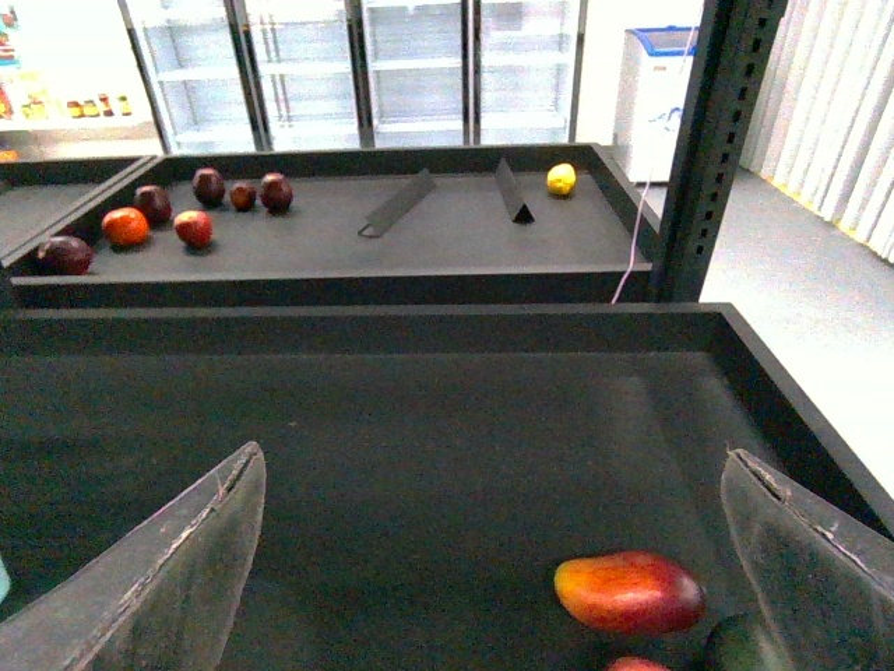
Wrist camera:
How far should you strafe to line up with the fruit seen at [625, 593]? Tell me briefly.
Answer:
Probably 140 millimetres right.
In gripper-forward terms, how far away is the fruit seen at [625, 593] from the tips? Tell me briefly.
Answer:
Around 219 millimetres to go.
